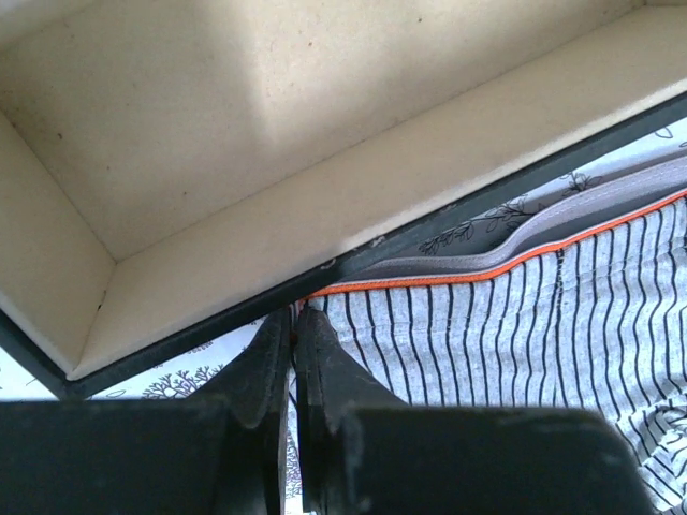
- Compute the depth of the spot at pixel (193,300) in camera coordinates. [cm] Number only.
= 9.4
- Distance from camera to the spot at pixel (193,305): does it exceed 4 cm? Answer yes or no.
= Yes.
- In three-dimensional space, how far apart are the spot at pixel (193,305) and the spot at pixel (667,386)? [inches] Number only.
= 8.7
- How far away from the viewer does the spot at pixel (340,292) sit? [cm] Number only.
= 15.1
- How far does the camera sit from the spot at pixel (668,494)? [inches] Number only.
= 10.1
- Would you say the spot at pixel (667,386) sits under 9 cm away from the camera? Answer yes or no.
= No.
